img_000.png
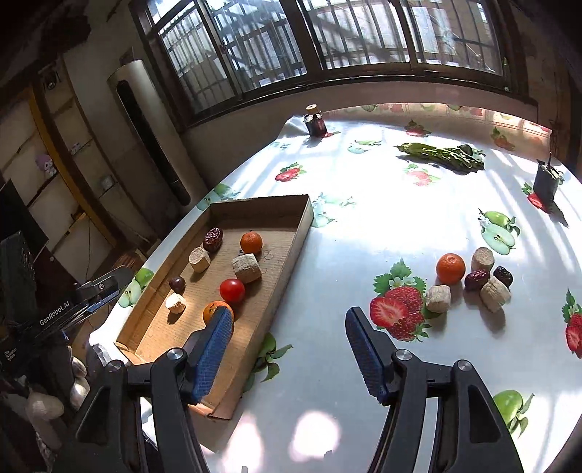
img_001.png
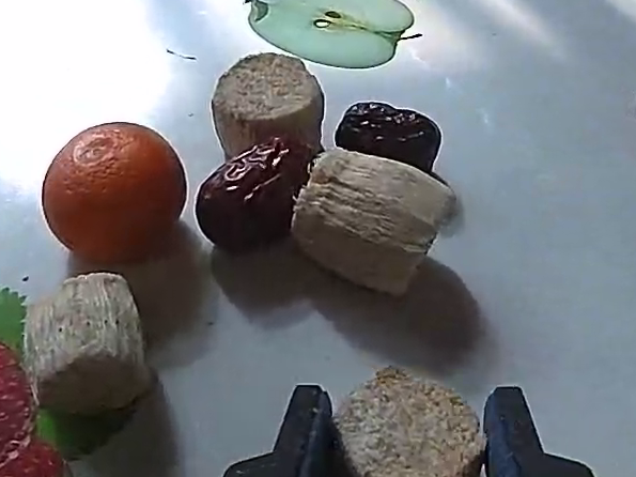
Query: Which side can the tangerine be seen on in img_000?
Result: right
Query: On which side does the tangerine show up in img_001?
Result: left
